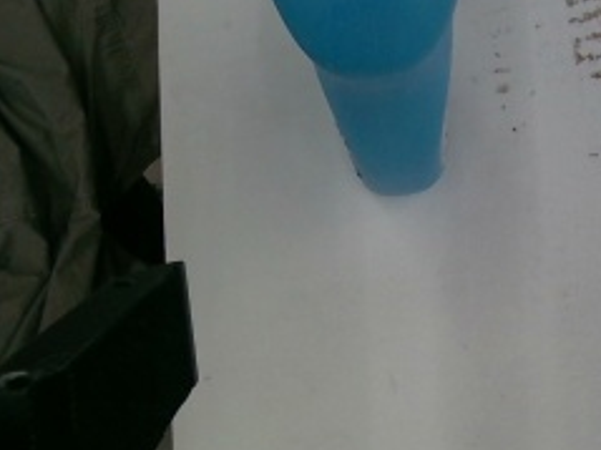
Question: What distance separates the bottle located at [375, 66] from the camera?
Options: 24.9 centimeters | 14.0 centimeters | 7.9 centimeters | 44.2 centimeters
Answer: 14.0 centimeters

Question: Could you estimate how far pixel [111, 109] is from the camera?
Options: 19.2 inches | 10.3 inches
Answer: 19.2 inches

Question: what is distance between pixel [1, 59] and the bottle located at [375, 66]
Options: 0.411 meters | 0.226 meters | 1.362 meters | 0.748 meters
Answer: 0.411 meters

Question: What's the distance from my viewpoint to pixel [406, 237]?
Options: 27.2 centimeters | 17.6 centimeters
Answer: 27.2 centimeters

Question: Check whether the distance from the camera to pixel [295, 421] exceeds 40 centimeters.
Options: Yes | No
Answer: No

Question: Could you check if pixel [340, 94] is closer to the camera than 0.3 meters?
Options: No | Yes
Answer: Yes

